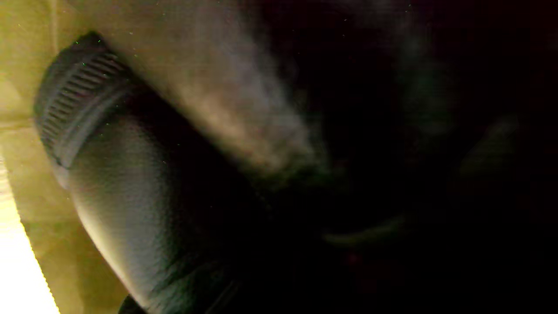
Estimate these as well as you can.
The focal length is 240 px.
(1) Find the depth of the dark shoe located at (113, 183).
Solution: 63 mm
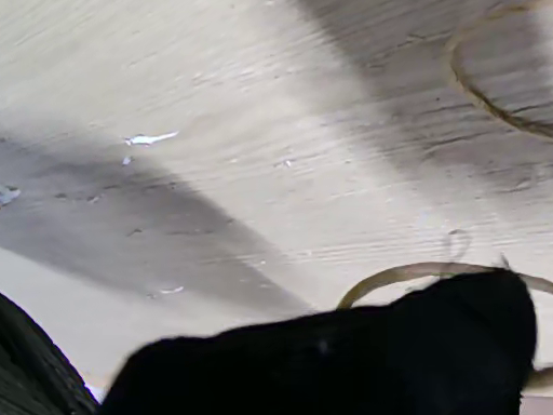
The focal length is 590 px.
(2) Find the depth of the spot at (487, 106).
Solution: 197 mm
